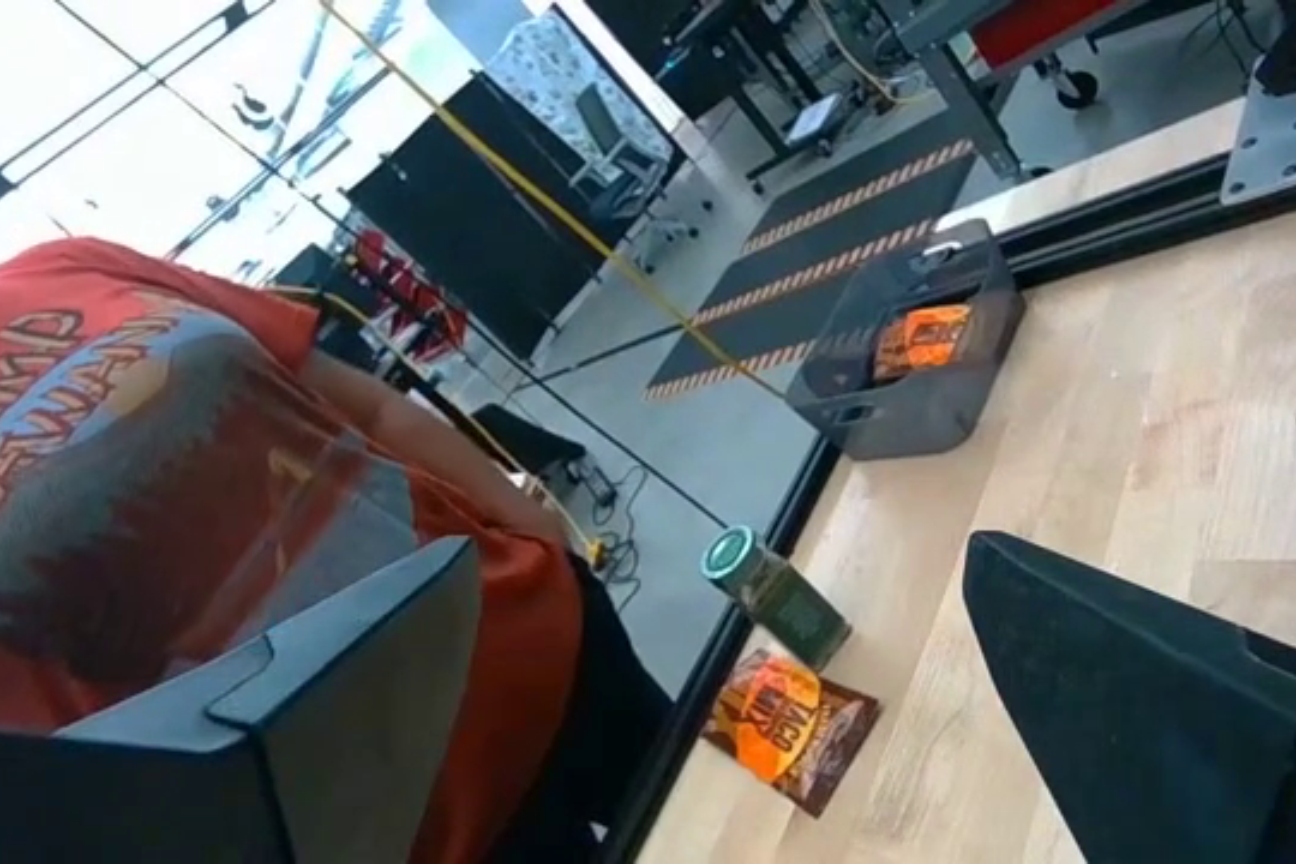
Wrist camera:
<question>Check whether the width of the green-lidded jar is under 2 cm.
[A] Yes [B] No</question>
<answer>B</answer>
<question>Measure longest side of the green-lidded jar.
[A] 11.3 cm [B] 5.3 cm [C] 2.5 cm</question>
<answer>A</answer>
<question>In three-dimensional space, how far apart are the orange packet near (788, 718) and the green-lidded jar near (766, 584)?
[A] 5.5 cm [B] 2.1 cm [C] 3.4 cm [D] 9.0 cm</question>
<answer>D</answer>
